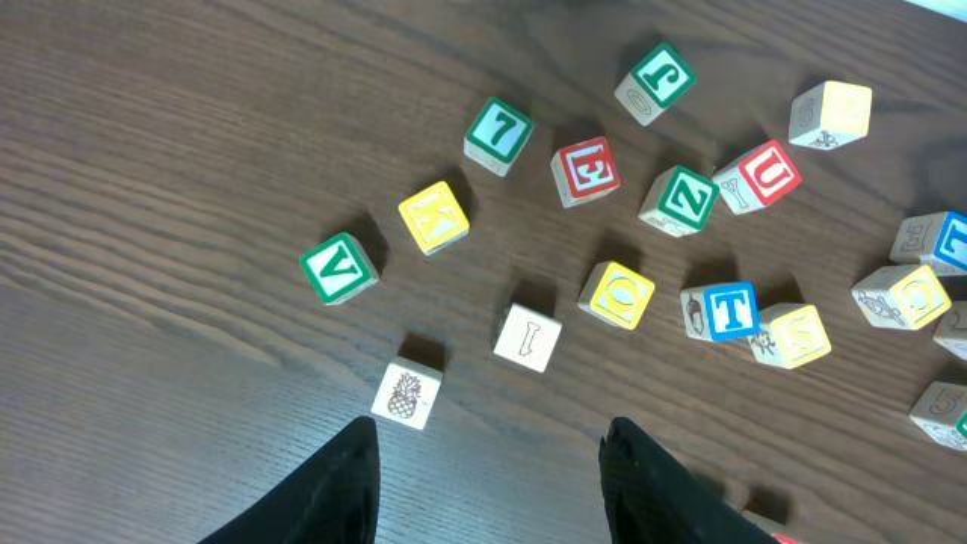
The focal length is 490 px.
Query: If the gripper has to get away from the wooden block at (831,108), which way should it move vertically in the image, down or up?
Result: down
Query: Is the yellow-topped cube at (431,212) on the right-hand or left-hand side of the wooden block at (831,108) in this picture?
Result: left
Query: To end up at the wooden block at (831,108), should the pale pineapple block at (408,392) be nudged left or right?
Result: right
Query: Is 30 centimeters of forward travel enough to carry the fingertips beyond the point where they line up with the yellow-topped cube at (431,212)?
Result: yes
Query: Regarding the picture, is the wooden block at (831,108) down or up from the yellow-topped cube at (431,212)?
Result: up
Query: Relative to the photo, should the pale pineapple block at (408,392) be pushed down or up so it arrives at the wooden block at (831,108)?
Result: up
